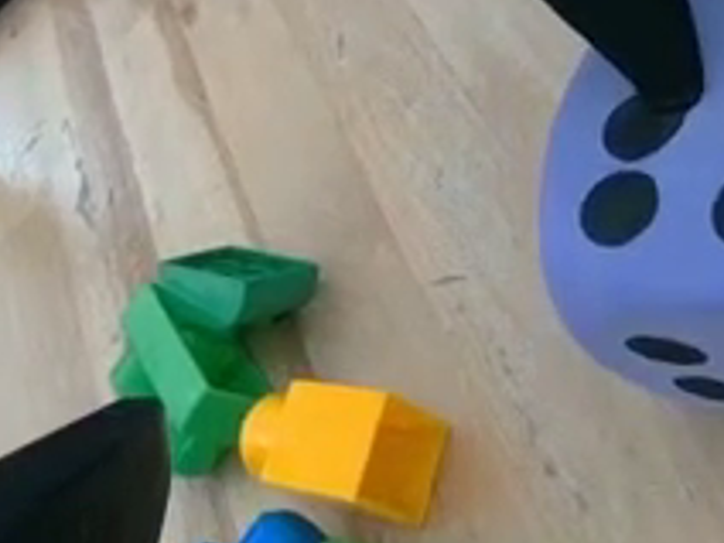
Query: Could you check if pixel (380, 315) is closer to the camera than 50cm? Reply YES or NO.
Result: YES
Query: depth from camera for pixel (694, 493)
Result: 26.5cm.
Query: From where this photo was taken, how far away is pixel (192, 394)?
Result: About 34.8cm from the camera.
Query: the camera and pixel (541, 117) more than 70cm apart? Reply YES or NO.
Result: NO
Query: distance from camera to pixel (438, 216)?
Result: Around 35.8cm.
